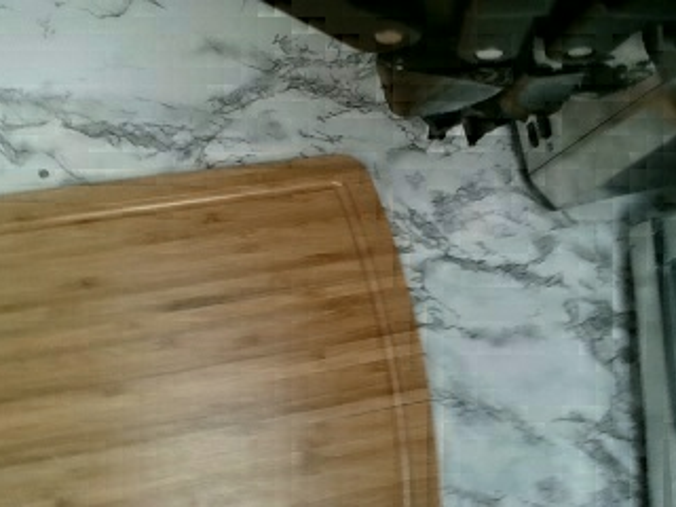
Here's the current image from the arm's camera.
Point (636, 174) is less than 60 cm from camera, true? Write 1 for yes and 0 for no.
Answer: 1
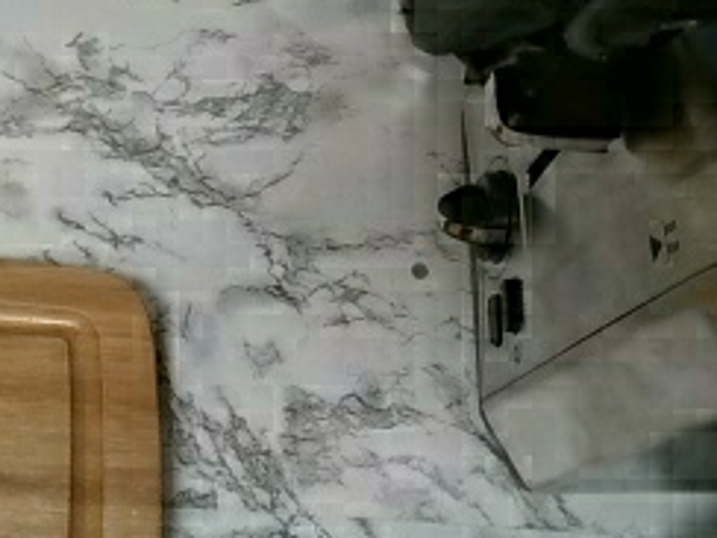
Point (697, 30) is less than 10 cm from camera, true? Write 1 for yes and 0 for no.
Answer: 0
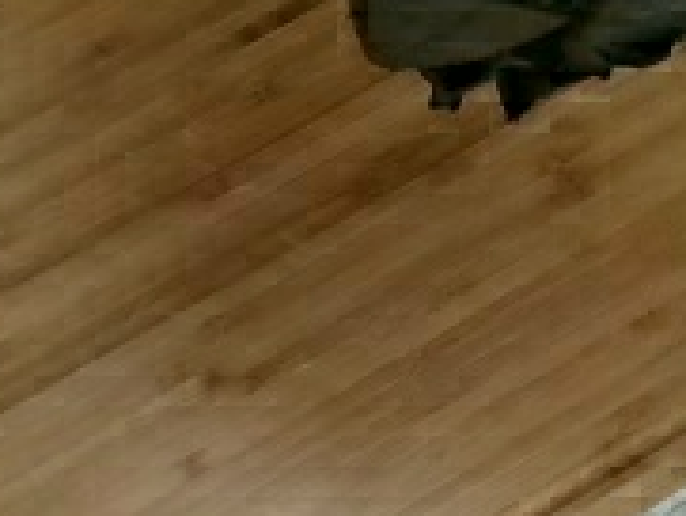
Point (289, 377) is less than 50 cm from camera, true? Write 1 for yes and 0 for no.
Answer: 1
